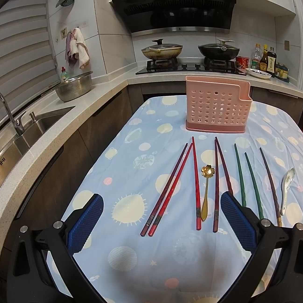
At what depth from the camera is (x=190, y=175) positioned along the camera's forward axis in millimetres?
287

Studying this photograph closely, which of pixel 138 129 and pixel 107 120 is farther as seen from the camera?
pixel 107 120

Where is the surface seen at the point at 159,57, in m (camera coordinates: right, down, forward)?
(0.050, -0.687, 0.887)

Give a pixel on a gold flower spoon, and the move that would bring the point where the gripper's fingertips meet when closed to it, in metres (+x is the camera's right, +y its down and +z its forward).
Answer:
(206, 193), offset (0.094, 0.045, 0.118)

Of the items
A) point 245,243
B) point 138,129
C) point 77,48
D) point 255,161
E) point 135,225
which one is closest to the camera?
point 245,243

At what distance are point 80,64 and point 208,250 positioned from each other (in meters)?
1.091

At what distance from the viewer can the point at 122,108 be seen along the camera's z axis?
33.57 inches

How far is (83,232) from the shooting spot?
0.242ft

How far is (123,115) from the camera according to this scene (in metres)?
0.879

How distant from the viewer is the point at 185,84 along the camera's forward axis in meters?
0.786

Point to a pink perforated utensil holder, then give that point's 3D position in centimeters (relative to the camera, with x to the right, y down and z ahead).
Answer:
[218, 109], at (17.4, -11.0, 33.8)

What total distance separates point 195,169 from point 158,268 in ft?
0.684

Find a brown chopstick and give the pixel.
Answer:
(271, 182)

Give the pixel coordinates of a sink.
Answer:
(21, 144)

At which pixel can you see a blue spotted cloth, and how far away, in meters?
(137, 163), 0.333 meters

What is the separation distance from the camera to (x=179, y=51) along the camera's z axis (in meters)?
0.877

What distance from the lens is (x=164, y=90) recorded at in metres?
0.844

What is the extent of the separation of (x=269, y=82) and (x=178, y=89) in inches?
24.52

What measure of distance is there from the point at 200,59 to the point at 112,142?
3.978 feet

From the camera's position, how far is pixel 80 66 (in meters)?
0.757

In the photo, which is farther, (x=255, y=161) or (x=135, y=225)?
(x=255, y=161)

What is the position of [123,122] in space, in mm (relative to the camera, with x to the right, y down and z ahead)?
(-177, -187, 890)

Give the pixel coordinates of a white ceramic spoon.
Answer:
(286, 188)
